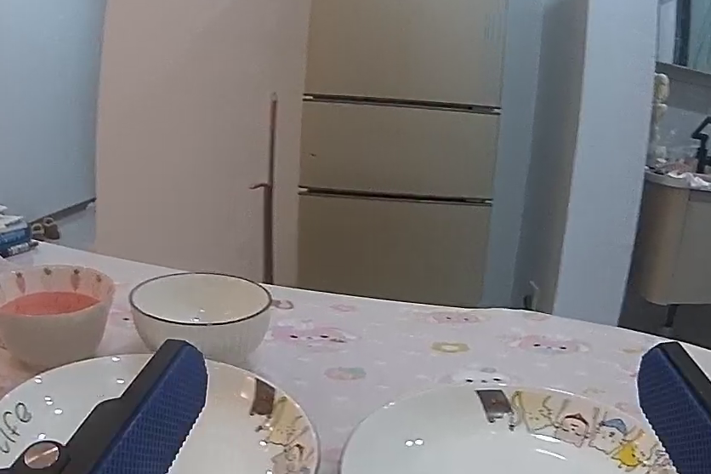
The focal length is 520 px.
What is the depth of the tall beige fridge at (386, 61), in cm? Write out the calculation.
Physical size: about 50.9 cm
Opposite edges: (308, 55), (501, 70)
Apparent size = sqrt((501 - 308)^2 + (70 - 55)^2) = 194 px
Depth = focal length * physical size / apparent size = 520 * 50.9 / 194 = 136.4 cm
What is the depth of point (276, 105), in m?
1.603
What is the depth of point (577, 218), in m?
1.506
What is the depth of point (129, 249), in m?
1.818
